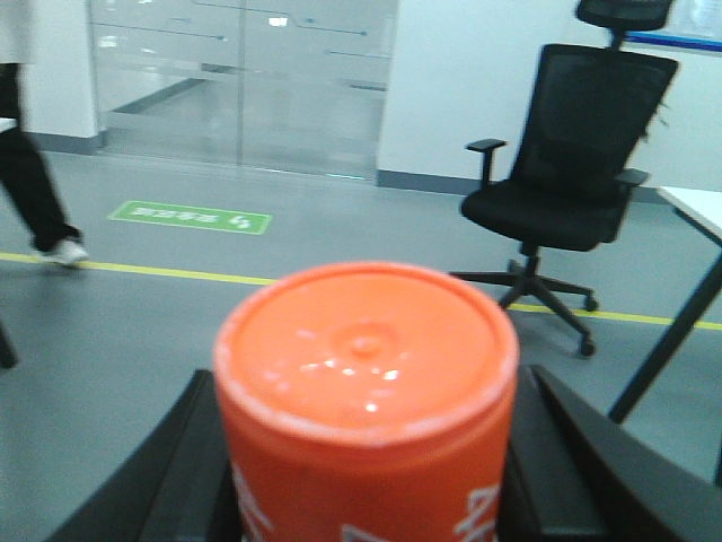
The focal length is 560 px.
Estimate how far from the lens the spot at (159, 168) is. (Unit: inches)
131.5 in.
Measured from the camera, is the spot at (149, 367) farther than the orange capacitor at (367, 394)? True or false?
True.
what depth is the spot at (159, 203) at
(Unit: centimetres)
284.2 cm.
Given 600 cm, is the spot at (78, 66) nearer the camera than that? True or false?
True.
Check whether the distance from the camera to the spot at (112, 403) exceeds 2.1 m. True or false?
False.
